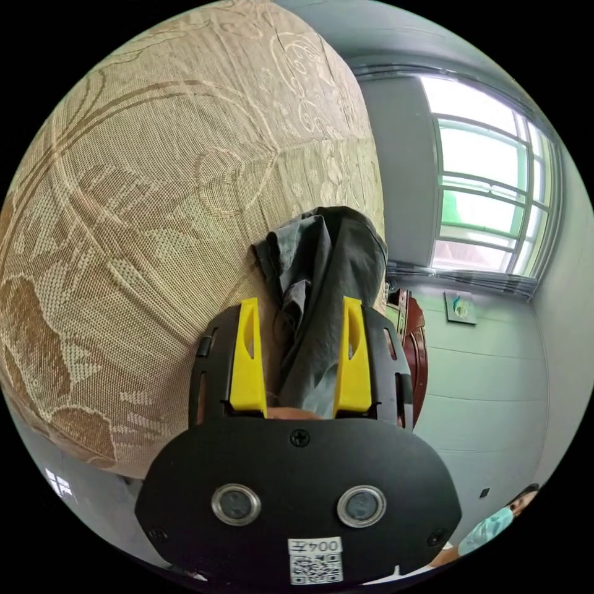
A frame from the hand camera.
camera distance pixel (426, 261) minus pixel (395, 213):
0.34 metres
pixel (404, 170) camera range:
1.48 metres
depth excess of pixel (453, 310) over pixel (340, 151):
1.60 metres
depth to pixel (412, 285):
2.60 metres
distance from camera to pixel (441, 229):
1.88 metres
